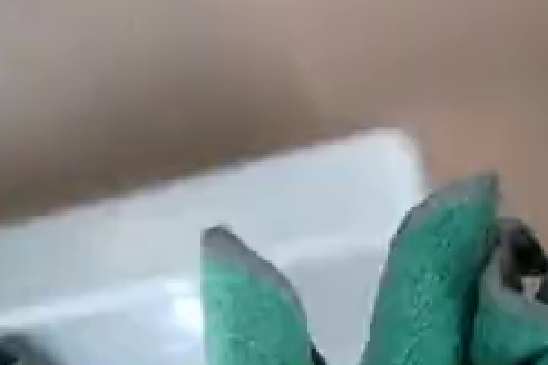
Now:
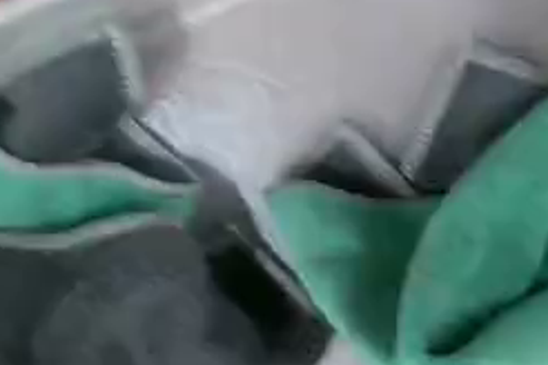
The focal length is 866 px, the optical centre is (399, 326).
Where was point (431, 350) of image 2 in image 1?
moved
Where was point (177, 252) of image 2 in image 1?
out of view
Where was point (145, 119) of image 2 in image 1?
out of view
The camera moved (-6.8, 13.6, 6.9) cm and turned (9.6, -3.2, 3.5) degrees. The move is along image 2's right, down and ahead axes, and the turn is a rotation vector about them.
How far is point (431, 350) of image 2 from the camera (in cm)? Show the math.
In image 1: it moved, so can't triangulate
Depth by eye ≈ 25.6 cm
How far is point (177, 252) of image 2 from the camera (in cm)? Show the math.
In image 1: out of view, so can't triangulate
Depth by eye ≈ 28.6 cm
